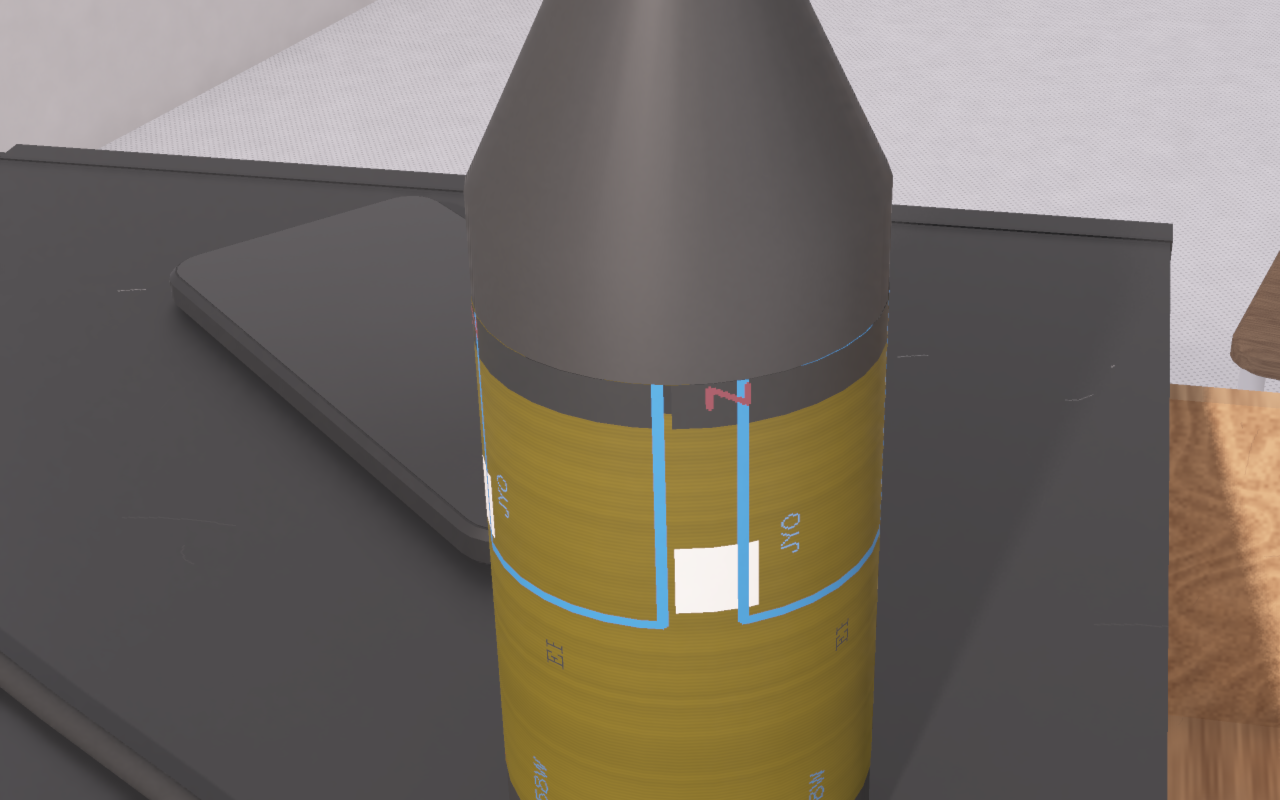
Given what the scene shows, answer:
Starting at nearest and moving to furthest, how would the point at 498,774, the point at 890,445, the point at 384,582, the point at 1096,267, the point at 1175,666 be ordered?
1. the point at 498,774
2. the point at 384,582
3. the point at 890,445
4. the point at 1096,267
5. the point at 1175,666

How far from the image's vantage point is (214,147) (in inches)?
154.51

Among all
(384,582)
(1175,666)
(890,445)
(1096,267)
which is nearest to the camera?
(384,582)

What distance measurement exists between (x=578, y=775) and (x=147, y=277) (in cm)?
25.1

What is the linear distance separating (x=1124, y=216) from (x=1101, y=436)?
323.0cm

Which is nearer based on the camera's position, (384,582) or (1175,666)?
(384,582)

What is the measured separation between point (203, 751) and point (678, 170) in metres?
0.150

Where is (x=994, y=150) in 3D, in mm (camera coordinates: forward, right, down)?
(3811, 670, -471)

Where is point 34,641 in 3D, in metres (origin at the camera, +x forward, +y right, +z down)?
(0.363, -0.109, 0.043)

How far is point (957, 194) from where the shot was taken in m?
3.639

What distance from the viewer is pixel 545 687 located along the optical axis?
0.920ft

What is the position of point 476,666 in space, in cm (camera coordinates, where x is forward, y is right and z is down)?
(35.3, -2.9, 4.7)

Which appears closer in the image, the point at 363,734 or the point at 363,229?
the point at 363,734

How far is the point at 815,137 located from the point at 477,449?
0.561ft

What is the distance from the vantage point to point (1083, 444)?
41.3cm

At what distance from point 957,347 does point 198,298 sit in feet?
0.570

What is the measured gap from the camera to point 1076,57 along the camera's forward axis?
4.232m

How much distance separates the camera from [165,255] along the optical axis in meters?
0.503

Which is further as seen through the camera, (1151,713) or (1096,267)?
(1096,267)

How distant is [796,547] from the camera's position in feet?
0.866

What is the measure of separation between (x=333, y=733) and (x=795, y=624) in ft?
0.337

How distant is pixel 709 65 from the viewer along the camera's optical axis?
23.8 centimetres

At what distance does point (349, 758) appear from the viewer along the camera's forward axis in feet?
1.091
